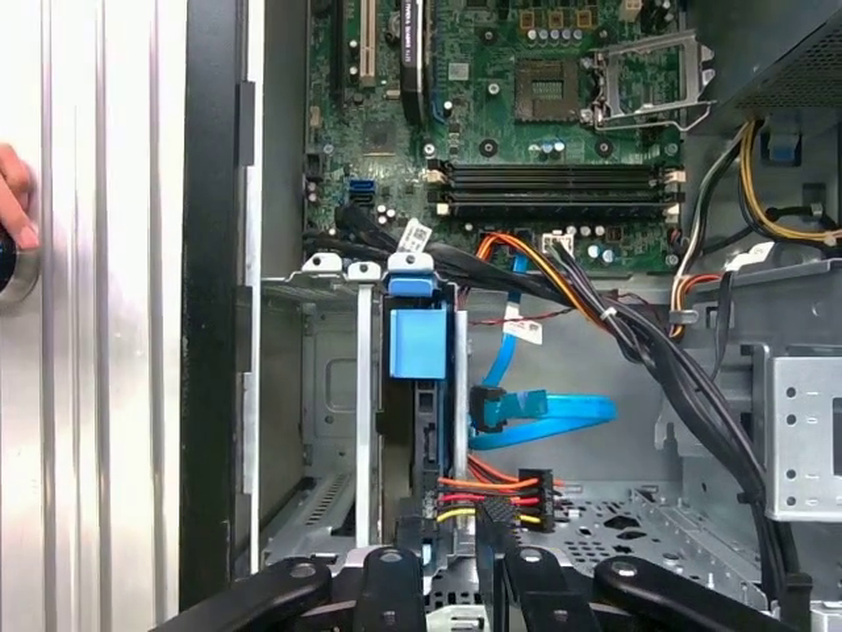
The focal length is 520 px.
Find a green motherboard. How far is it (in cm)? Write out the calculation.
Position in the image: (509, 82)
Opposite edges: (308, 137), (679, 137)
Size in pixels = 679 - 308 = 371 px
Physical size ≈ 24.3 cm
Distance from the camera = focal length · physical size / size in pixels = 520 · 24.3 / 371 = 34.1 cm
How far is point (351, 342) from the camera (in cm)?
35.8
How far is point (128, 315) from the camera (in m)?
0.368
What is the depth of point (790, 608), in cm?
20.3
